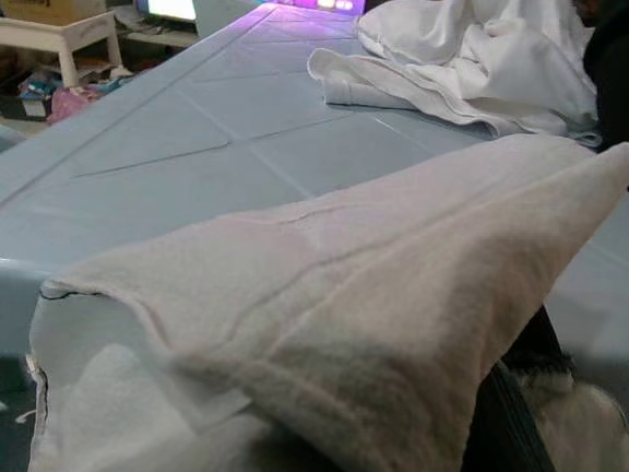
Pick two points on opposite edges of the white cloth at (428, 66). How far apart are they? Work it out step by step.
True size ≈ 19.3 cm
Opposite edges: (308, 66), (582, 66)
Size in the image = 582 − 308 = 274 px
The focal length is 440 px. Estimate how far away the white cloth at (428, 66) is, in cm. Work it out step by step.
Depth = focal length × true size / size in the image = 440 × 19.3 / 274 = 31.0 cm
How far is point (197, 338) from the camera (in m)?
0.069
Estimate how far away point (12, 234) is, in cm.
15.0
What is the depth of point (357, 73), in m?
0.321
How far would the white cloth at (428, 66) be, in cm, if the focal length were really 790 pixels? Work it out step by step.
Depth = focal length × true size / size in the image = 790 × 19.3 / 274 = 55.6 cm
